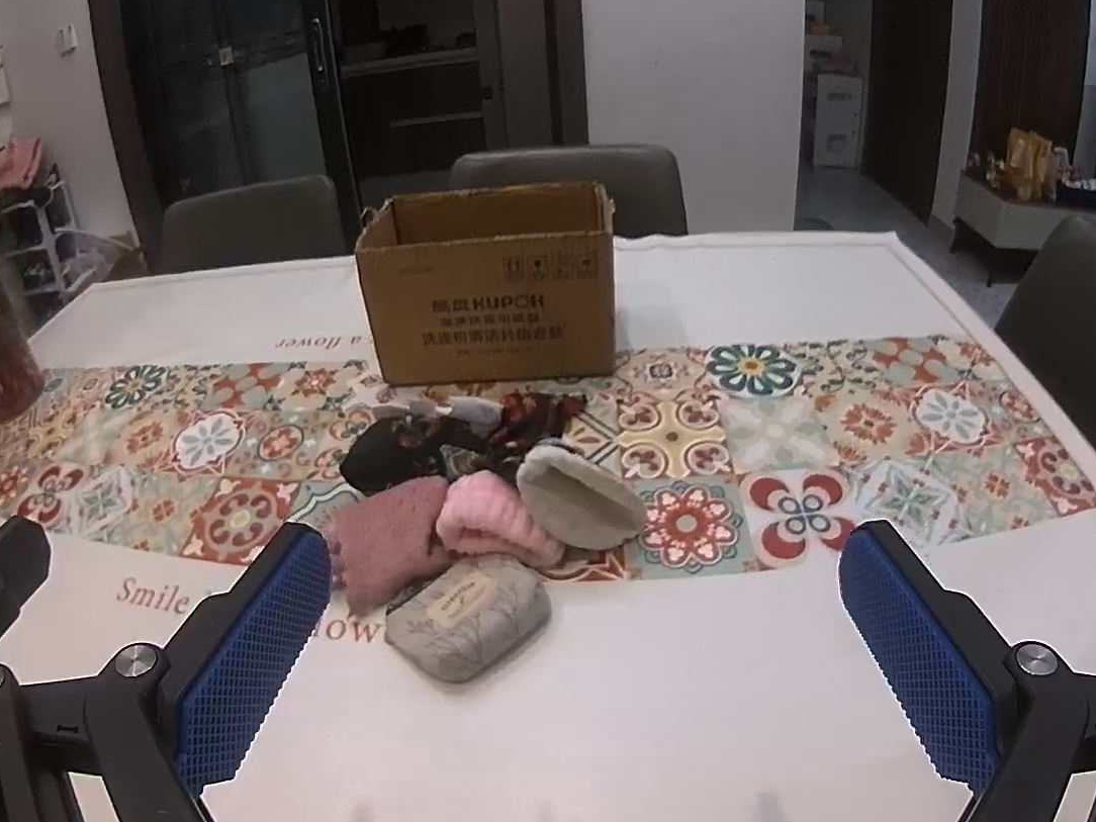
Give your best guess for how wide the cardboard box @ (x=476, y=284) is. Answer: Approx. 22.7 cm
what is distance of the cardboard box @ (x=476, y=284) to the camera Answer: Approx. 53.8 cm
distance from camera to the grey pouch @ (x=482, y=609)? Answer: Approx. 35.3 cm
